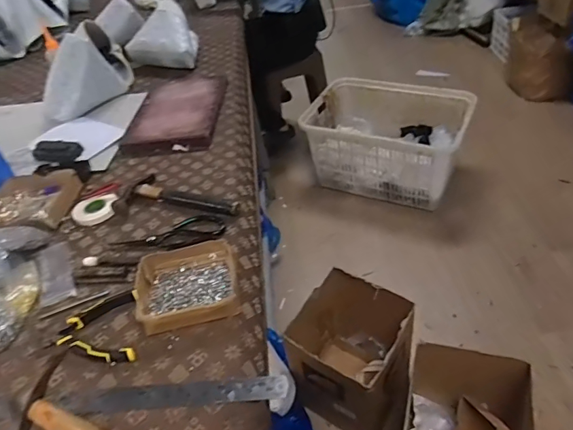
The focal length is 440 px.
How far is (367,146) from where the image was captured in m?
1.643

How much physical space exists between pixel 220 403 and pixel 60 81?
2.906ft

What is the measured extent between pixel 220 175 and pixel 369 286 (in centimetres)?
49.2

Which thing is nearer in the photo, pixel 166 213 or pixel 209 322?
pixel 209 322

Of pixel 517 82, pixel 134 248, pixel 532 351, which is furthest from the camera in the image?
pixel 517 82

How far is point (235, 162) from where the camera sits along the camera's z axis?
901mm

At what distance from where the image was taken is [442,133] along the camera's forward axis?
65.68 inches

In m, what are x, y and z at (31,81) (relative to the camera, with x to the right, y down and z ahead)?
(-0.792, -0.415, 1.418)

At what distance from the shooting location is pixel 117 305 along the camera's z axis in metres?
0.663

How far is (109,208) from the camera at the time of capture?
0.828 m

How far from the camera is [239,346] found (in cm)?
58.1

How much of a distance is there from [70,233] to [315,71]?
1491mm

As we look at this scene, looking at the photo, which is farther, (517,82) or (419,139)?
(517,82)

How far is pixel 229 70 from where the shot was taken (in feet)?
3.985

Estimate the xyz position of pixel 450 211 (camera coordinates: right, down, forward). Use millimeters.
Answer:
(680, -16, 1763)

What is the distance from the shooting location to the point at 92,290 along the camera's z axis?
697mm

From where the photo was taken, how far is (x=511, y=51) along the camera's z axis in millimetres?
2212

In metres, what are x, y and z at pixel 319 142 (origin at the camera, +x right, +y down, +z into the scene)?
(0.134, -0.292, 1.754)

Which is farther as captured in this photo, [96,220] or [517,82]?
[517,82]

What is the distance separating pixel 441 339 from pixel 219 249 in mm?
935

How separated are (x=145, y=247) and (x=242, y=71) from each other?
2.410ft

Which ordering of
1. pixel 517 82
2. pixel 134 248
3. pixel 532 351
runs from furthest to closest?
pixel 517 82 → pixel 532 351 → pixel 134 248

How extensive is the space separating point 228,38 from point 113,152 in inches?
24.19
